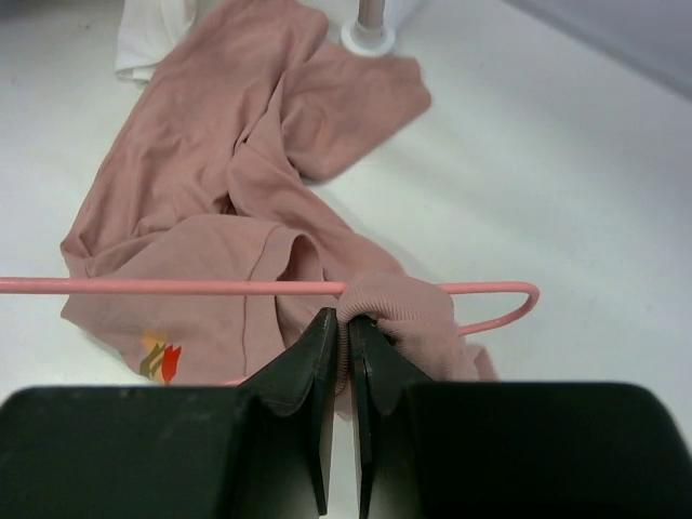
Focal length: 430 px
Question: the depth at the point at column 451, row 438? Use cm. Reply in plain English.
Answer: Approximately 3.5 centimetres.

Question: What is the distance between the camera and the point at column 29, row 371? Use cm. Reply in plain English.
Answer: Estimated at 35.8 centimetres.

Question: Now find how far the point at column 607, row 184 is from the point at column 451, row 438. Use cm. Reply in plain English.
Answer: Around 48.9 centimetres.

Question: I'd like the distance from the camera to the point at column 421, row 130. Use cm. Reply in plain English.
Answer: Estimated at 43.5 centimetres.

